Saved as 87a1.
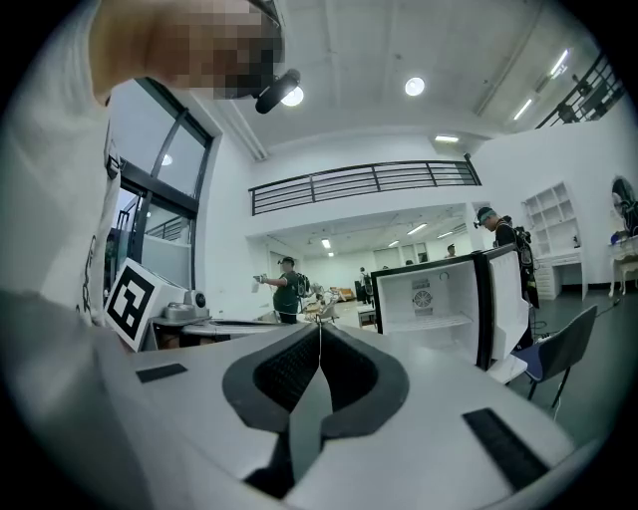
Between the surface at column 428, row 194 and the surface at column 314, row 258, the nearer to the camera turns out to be the surface at column 428, row 194.
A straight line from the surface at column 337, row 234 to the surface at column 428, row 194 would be 2.57 m long.
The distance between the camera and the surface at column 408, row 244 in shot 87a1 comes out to 4.82 m.
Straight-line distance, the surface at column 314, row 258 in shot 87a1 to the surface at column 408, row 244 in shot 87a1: 3.33 m.
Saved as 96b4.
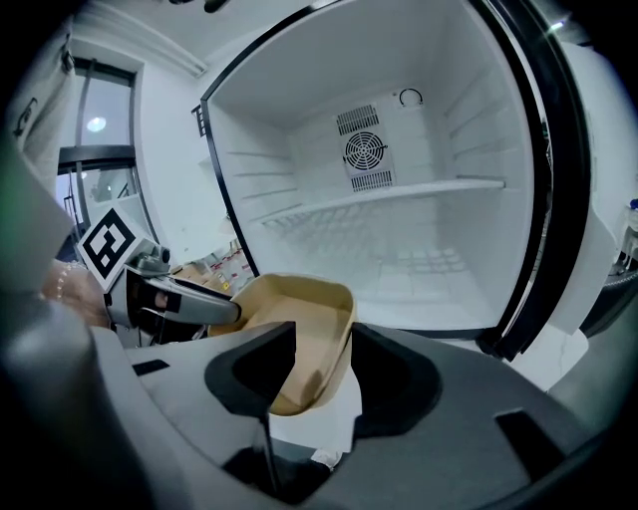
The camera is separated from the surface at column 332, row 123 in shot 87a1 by 2.96 m.
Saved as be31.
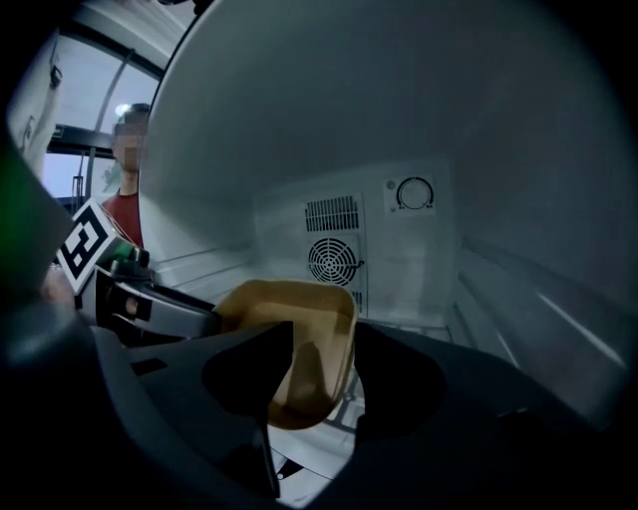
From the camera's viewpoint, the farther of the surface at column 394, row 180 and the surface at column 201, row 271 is the surface at column 201, row 271.
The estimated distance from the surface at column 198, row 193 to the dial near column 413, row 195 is 0.31 m.
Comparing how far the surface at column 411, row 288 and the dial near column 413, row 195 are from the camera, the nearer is the dial near column 413, row 195.
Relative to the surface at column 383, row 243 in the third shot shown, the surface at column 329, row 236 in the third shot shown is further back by 0.03 m.
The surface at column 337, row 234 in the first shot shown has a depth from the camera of 4.38 m.
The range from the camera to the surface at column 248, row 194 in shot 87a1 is 3.40 m.
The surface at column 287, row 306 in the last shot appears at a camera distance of 0.15 m.
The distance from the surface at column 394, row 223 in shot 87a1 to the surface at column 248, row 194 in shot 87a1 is 3.95 m.
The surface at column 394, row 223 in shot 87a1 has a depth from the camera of 3.89 m.
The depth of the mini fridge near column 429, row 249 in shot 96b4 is 0.31 m.
